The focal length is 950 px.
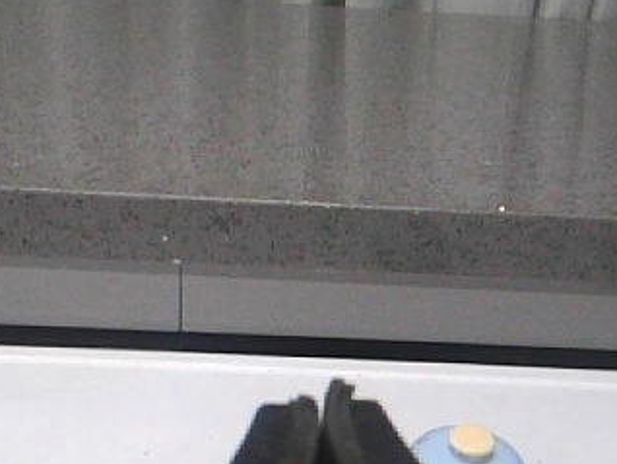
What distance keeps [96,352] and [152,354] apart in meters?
0.032

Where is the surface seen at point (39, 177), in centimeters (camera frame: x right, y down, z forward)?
(-14.7, -3.0, 52.4)

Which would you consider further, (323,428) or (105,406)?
(105,406)

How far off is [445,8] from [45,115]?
60.1 cm

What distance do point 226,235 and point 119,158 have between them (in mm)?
94

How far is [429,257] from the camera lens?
518 mm

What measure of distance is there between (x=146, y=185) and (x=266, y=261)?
0.078 metres

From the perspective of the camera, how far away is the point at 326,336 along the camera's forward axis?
0.556 m

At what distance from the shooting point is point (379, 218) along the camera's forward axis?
0.510m

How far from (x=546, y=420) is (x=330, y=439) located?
0.417m

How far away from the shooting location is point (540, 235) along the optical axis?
51.2 cm

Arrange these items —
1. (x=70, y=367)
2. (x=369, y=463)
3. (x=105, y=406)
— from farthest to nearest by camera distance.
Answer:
1. (x=70, y=367)
2. (x=105, y=406)
3. (x=369, y=463)

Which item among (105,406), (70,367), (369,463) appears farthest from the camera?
(70,367)

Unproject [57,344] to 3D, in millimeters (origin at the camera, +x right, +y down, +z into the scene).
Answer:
(-146, 66, 555)

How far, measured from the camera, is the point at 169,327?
0.553m

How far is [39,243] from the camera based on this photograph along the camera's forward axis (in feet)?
1.697

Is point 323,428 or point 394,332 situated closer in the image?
point 323,428

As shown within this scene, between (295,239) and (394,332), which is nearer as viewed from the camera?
(295,239)

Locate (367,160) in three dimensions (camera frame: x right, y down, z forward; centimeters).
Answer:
(3.6, -4.4, 58.3)

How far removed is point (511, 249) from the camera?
516 mm

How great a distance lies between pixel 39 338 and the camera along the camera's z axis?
21.80 inches

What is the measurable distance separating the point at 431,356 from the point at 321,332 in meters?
0.067

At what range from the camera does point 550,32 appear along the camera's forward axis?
101.9 cm
